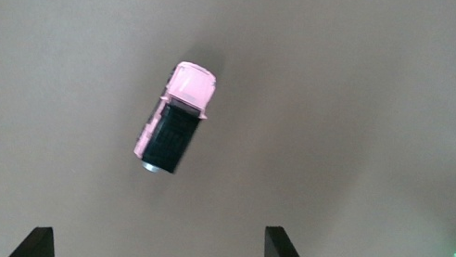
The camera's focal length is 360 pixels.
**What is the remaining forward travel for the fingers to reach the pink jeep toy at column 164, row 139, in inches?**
9.2 inches.

